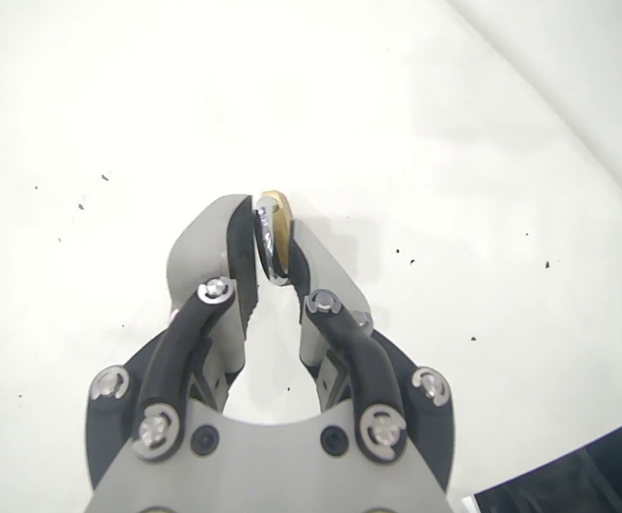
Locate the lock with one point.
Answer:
(273, 237)

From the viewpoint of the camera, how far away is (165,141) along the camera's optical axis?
16.5 cm

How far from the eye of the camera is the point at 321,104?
6.48 inches

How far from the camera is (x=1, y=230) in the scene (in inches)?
6.68

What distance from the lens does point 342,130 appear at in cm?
16.7

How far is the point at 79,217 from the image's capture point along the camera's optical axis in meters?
0.170

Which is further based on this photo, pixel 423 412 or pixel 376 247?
pixel 376 247

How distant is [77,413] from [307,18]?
0.281 meters

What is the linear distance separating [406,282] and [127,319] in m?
0.165

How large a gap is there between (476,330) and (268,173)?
0.473 ft

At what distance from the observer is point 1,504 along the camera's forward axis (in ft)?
0.647

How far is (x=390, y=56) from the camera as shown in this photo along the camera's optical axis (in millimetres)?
162

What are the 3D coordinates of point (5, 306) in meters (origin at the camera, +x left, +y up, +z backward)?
(0.200, -0.035, -0.177)

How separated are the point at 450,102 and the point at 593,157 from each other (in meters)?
0.083

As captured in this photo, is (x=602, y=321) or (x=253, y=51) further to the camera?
(x=602, y=321)

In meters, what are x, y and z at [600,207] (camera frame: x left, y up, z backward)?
(-0.157, 0.026, -0.174)

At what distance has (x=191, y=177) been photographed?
168 mm

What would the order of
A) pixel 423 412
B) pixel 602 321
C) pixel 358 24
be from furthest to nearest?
pixel 602 321 → pixel 358 24 → pixel 423 412
